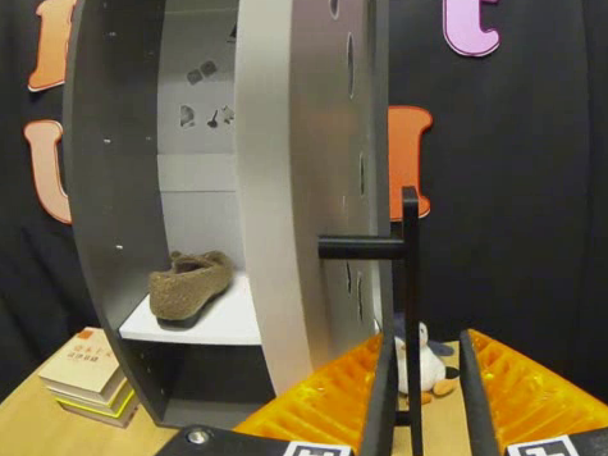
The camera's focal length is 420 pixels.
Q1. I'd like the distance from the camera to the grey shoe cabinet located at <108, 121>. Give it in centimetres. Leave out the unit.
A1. 52.4

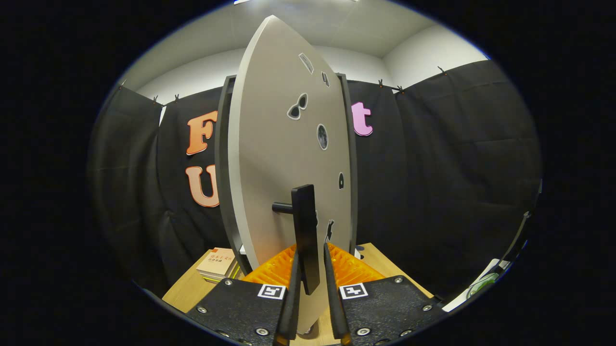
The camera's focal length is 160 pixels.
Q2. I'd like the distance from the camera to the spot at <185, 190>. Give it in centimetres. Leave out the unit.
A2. 75.6

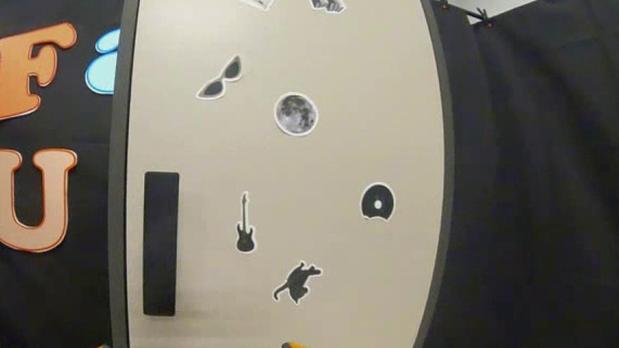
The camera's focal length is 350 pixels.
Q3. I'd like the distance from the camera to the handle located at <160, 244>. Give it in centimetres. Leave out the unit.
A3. 27.2

